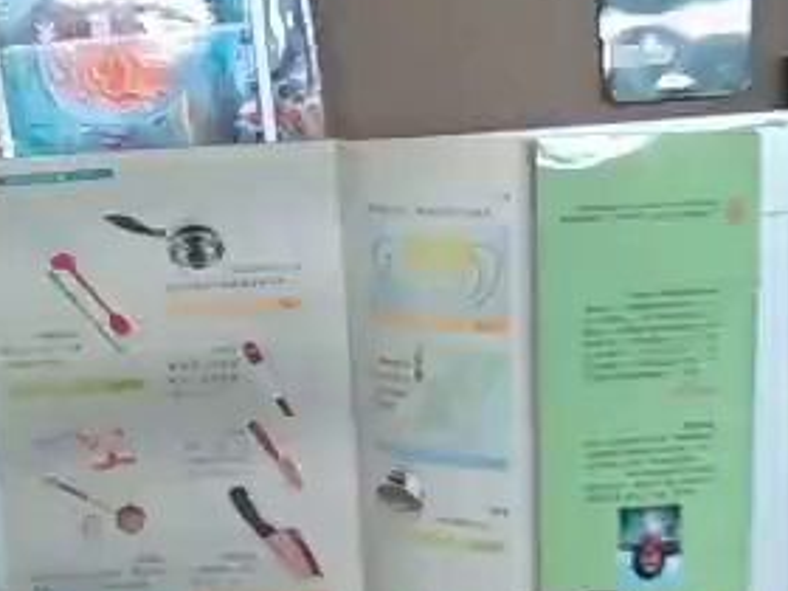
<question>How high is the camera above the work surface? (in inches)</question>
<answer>23.2</answer>
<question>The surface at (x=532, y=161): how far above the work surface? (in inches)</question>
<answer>6.8</answer>
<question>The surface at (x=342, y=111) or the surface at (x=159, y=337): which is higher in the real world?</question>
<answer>surface at (x=159, y=337)</answer>
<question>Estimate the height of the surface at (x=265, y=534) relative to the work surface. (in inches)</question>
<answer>5.0</answer>
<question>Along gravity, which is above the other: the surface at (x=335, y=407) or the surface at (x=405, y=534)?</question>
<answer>surface at (x=405, y=534)</answer>
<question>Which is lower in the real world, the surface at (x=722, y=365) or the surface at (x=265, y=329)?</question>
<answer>surface at (x=265, y=329)</answer>
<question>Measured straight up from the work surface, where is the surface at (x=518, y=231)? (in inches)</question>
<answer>6.6</answer>
